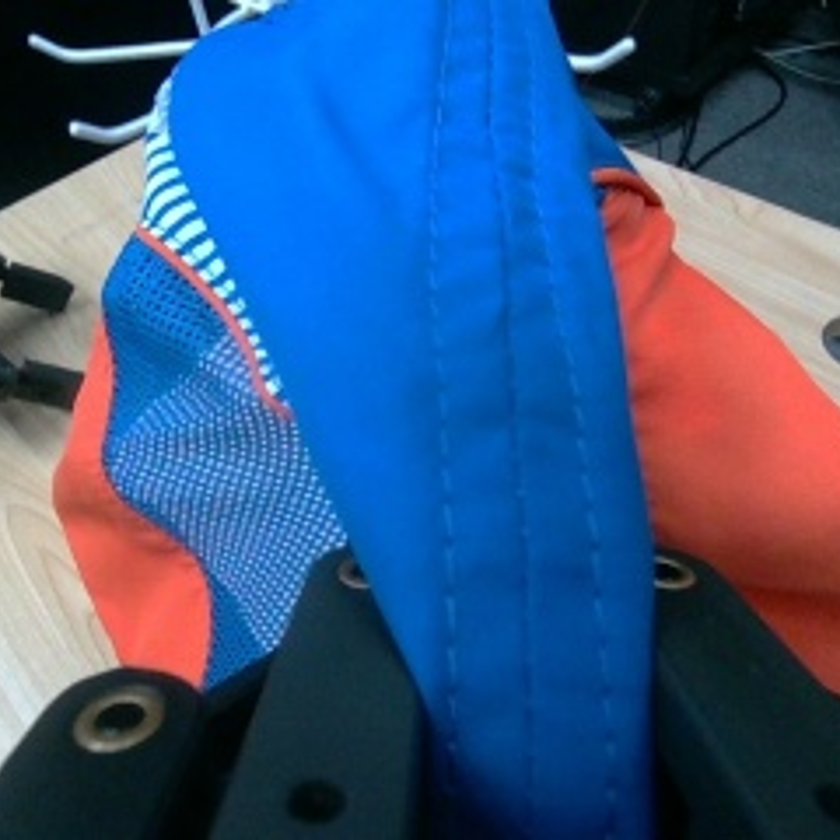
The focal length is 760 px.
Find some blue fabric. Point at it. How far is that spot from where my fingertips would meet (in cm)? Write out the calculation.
Where the fingertips would meet: at (454, 463), depth ~ 11.2 cm
Blue fabric: at (463, 477), depth ~ 7.0 cm
Forward = object depth - fingertip depth = 7.0 - 11.2 = -4.2 cm
Right of the fingertips ~ -0.2 cm
Down from the fingertips ~ -0.1 cm
Distance = sqrt(forward**2 + right**2 + down**2) = sqrt((-4.2)**2 + (-0.2)**2 + (-0.1)**2) = 4.2 cm
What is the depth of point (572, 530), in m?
0.069
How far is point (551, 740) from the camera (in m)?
0.064
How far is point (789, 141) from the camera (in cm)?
157.5
